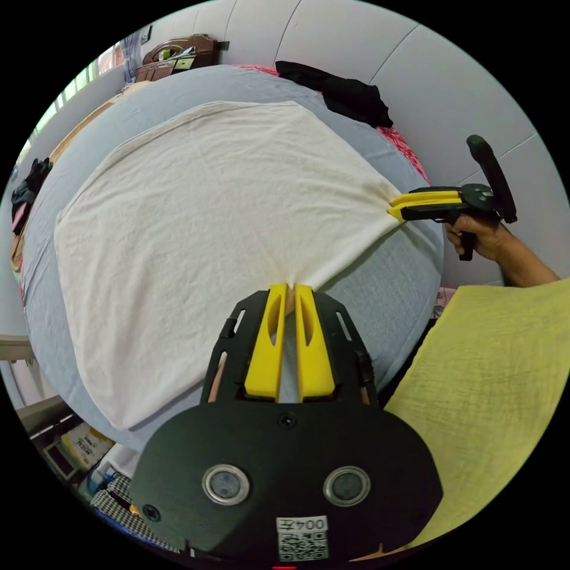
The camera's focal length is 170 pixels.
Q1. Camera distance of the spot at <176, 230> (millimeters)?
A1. It's 136 millimeters away.

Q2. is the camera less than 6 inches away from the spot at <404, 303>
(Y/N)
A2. N

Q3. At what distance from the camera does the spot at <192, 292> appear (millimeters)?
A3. That's 133 millimeters.

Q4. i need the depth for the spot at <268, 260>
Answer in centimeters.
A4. 15.4 centimeters.

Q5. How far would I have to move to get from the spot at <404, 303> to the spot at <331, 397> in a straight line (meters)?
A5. I get 0.196 meters.

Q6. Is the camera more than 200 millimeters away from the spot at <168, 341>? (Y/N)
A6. N

